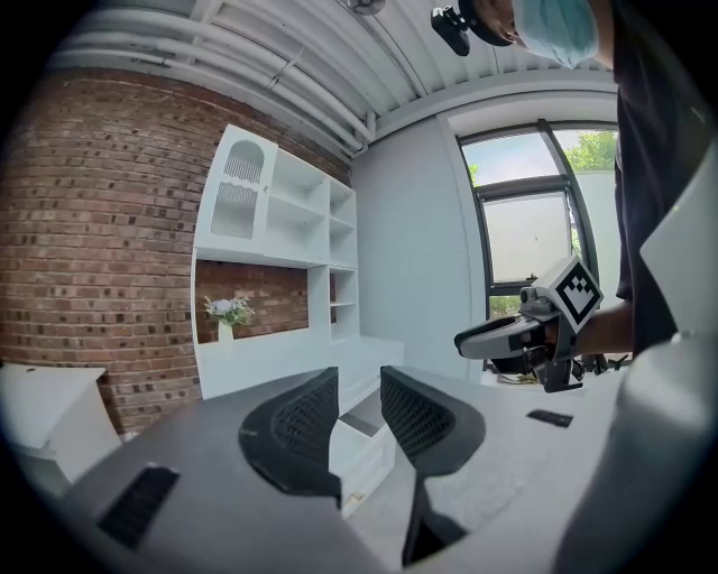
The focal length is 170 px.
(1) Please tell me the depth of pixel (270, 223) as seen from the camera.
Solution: 1.00 m.
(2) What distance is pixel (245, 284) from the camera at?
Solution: Roughly 0.92 m.
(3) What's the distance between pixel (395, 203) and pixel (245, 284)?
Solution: Close to 1.37 m.
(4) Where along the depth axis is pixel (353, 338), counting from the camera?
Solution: About 1.22 m.
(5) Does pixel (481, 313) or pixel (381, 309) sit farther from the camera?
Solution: It would be pixel (381, 309).
